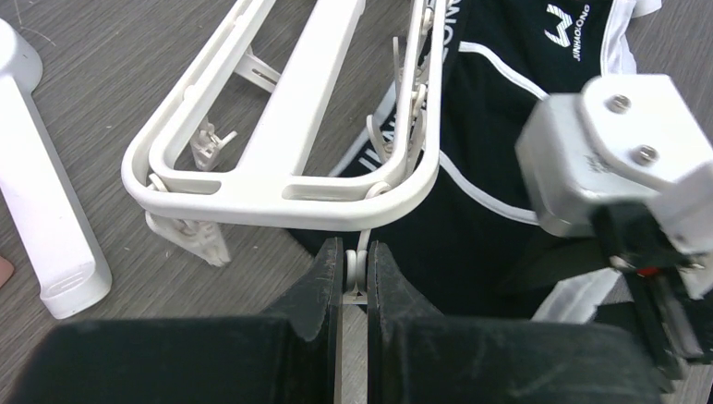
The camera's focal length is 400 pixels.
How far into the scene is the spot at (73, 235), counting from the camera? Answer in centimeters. 22.5
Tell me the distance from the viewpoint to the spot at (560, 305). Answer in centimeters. 26.6
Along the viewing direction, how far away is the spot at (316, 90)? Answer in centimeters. 18.6
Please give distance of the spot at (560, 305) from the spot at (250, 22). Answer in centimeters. 26.3
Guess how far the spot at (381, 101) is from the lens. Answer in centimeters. 31.0
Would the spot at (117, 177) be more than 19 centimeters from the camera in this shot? Yes
